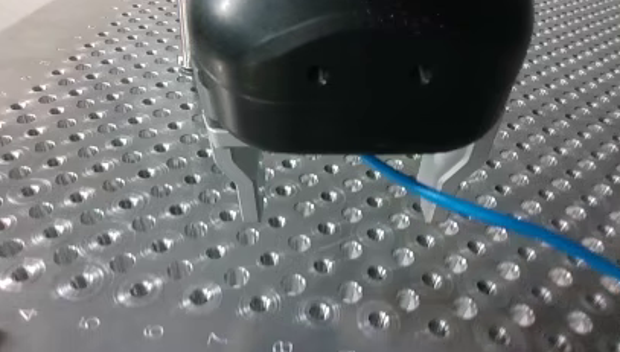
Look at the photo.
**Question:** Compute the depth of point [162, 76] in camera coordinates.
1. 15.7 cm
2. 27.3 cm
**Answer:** 2.

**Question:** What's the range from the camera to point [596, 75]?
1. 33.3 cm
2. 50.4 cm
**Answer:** 1.

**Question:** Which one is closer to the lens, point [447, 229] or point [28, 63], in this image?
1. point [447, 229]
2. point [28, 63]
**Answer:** 1.

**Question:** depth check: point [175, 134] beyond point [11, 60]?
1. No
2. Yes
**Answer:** 1.

